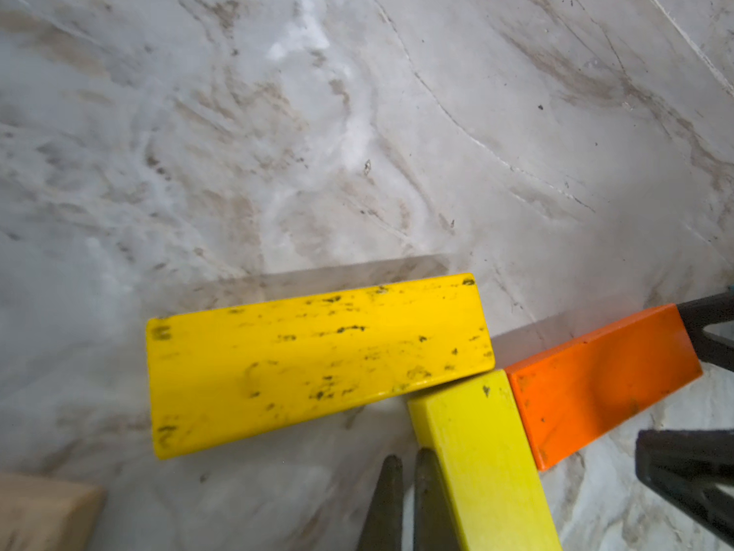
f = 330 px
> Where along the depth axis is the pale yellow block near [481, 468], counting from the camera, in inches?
3.4
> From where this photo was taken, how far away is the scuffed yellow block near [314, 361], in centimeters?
8.4
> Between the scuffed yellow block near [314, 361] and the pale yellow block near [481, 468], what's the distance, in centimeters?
5.3
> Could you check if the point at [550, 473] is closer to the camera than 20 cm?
Yes
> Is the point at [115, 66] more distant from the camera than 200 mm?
No
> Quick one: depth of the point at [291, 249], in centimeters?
10.5
